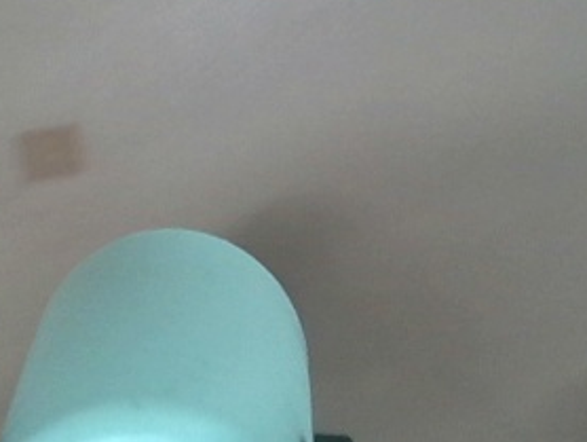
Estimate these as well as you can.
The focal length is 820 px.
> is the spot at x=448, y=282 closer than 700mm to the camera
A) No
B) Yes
B
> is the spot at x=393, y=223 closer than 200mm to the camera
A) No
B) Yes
A
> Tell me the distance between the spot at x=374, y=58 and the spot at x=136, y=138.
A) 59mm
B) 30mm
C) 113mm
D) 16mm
C
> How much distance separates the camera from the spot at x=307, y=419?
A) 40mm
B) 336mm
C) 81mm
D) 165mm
D
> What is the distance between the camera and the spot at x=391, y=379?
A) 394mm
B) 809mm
A
